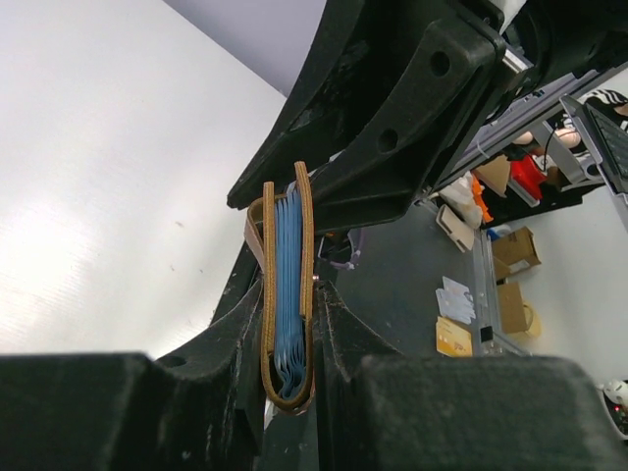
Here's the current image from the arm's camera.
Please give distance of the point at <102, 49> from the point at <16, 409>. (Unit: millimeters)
Roughly 644 mm in a straight line.
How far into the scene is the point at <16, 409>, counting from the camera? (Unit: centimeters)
The camera is 3 cm from the point at <16, 409>.
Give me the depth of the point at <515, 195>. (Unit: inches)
Approximately 59 in.
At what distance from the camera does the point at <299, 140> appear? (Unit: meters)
Depth: 0.18 m.
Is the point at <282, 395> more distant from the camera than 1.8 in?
yes
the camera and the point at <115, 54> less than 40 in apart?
yes
